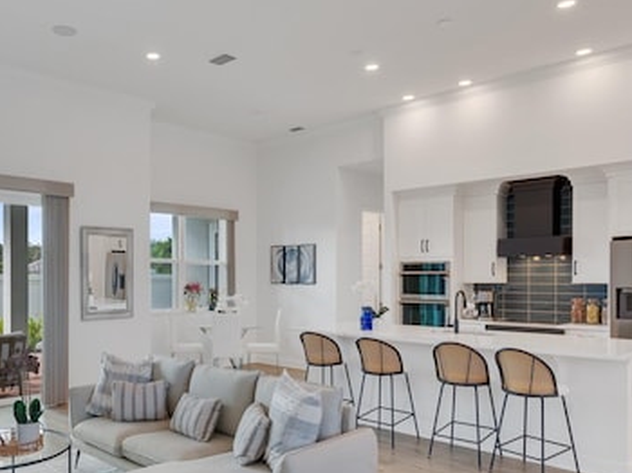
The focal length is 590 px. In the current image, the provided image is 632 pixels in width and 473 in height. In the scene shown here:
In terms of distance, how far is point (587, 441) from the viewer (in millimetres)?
4765

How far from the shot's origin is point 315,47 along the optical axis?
6012 millimetres

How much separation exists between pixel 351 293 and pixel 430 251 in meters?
1.59

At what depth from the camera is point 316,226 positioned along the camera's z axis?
30.4 ft

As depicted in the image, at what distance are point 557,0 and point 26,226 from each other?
18.5 ft

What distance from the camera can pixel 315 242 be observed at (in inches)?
365

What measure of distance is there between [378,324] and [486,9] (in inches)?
124

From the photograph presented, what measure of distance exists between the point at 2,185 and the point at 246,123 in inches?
151

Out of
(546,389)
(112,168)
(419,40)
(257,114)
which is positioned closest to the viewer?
(546,389)

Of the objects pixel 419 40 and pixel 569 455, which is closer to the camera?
pixel 569 455

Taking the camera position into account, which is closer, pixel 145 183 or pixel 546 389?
pixel 546 389

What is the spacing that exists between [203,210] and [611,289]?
212 inches

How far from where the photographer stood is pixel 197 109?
794 centimetres

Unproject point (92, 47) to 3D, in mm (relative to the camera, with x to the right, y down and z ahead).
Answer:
(-2213, -1876, 5611)

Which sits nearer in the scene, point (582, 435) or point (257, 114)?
point (582, 435)

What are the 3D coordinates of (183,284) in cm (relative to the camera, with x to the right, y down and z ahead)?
(-211, 75, 907)

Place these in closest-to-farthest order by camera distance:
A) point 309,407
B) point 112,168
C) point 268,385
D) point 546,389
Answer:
1. point 309,407
2. point 268,385
3. point 546,389
4. point 112,168

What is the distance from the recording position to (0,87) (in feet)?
19.6

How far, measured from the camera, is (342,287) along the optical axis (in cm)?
904

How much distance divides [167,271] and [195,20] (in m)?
4.63

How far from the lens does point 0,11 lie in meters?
4.68

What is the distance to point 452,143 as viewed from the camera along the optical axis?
7689mm

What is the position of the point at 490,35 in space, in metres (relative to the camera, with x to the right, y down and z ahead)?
(1.56, -1.87, 5.91)
